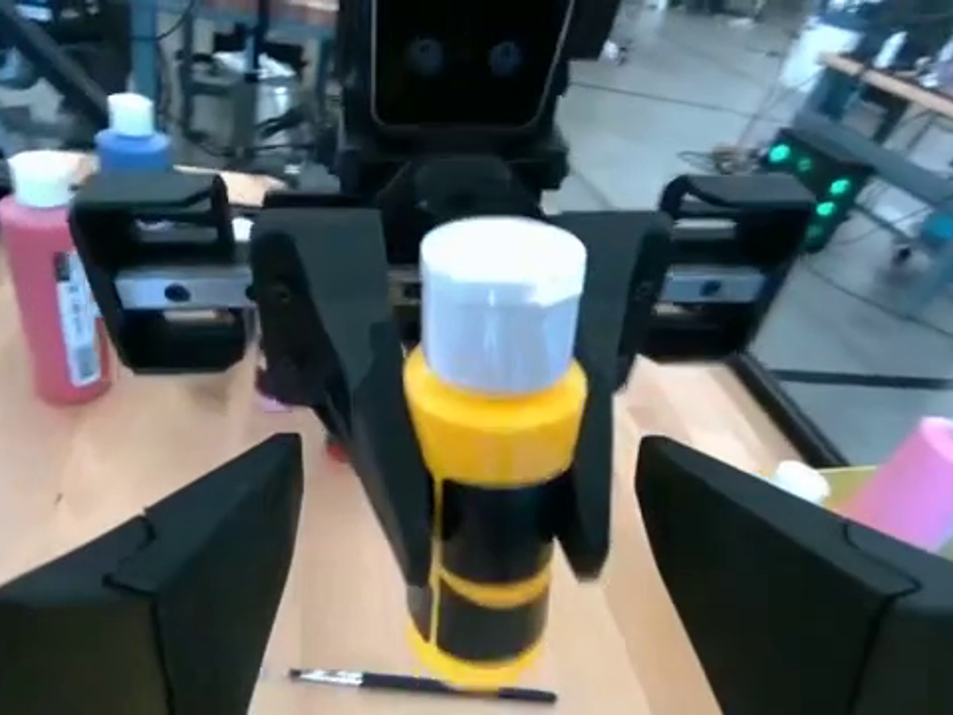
### If motion from the small yellow black-banded bottle at (495,380)'s position to the tall pink bottle at (64,330)'s position continued one more equal step, would it end up to the right or left of the tall pink bottle at (64,330)?
A) right
B) left
B)

### If the image gets a direction arrow showing which way the tall pink bottle at (64,330) must move to reach the gripper, does it point left or right?
A) right
B) left
A)

### Does reaching the tall pink bottle at (64,330) with the camera take a longer move than reaching the white cap at (501,261)?
A) no
B) yes
B)

### If someone said the small yellow black-banded bottle at (495,380) is farther from the camera than the tall pink bottle at (64,330), would they be wrong or right?
A) right
B) wrong
B)

